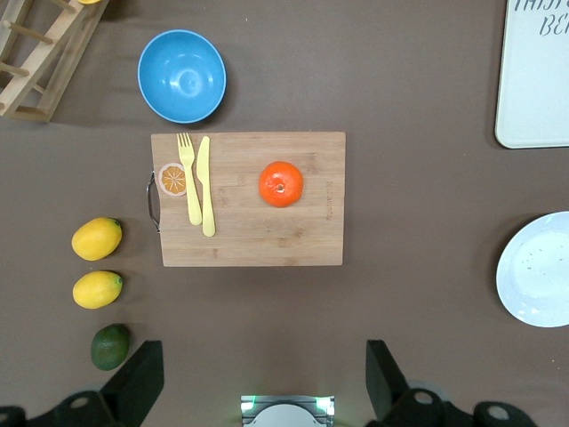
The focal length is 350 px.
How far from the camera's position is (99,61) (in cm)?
56.9

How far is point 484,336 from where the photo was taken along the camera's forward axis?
2.242ft

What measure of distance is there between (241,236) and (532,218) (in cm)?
53.8

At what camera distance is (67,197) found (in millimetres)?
619

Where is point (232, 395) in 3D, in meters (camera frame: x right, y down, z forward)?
(-0.115, 0.371, 0.711)

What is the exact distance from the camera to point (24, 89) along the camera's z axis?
50.7cm

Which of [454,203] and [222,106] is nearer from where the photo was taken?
[222,106]

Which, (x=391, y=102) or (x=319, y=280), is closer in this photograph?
(x=391, y=102)

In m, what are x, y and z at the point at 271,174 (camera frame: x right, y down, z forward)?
(-0.025, -0.067, 0.548)

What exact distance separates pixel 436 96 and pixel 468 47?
3.53 inches

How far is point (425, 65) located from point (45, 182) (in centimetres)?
69.3

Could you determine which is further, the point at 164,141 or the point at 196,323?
the point at 196,323

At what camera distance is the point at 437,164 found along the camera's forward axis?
1.996ft

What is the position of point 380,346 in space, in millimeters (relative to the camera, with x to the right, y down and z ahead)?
(38, 53, 141)

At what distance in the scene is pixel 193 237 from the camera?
623 millimetres

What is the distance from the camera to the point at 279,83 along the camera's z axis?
0.578m

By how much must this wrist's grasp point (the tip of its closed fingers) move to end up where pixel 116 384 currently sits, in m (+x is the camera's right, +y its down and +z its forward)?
(-0.048, -0.006, -0.049)

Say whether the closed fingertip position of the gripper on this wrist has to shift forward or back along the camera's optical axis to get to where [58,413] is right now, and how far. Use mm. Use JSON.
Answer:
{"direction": "back", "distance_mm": 65}

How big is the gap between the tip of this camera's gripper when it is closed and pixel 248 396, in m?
0.633

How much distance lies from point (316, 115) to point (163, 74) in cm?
25.8

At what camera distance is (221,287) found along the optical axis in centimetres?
65.8

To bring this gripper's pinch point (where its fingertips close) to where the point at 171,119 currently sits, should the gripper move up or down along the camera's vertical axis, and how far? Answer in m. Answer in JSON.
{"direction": "up", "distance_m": 0.215}

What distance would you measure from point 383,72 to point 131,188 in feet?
1.584

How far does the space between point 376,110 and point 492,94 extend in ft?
0.652

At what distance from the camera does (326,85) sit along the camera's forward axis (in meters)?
0.579
